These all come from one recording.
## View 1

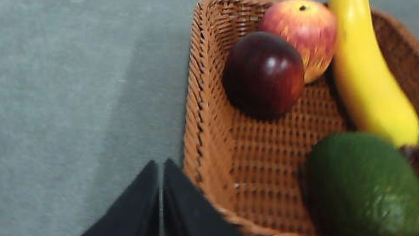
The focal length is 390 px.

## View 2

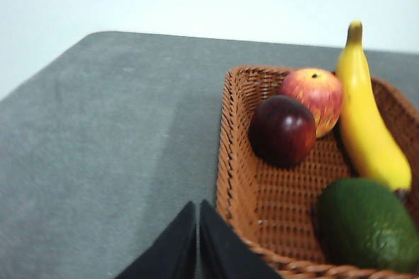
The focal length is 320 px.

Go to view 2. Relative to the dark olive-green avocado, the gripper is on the left.
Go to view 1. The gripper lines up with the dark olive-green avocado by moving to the right.
